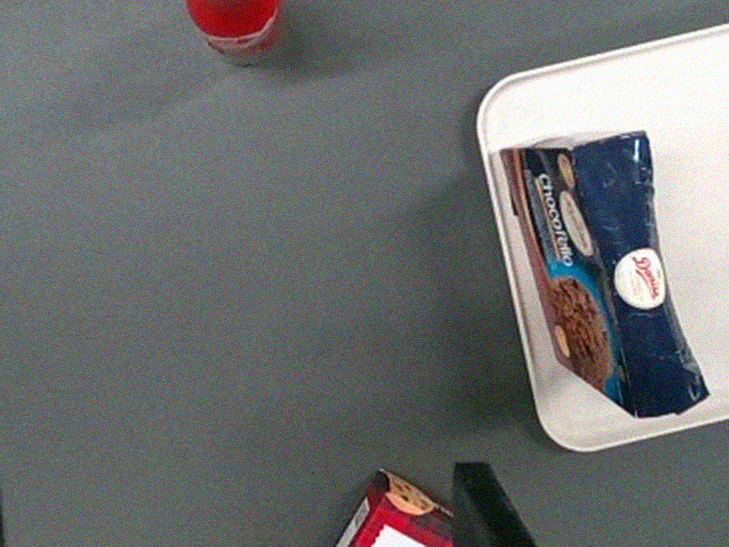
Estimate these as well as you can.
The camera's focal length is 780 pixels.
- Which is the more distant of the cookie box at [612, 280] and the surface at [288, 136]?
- the surface at [288, 136]
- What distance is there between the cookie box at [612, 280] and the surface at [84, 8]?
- about 14.6 inches
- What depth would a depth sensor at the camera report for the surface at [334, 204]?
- about 20.9 inches
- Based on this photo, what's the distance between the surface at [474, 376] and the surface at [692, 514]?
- about 7.4 inches
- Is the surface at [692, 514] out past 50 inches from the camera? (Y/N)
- N
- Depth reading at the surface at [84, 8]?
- about 19.3 inches
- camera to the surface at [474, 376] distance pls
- about 22.1 inches
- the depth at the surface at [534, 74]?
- about 20.8 inches
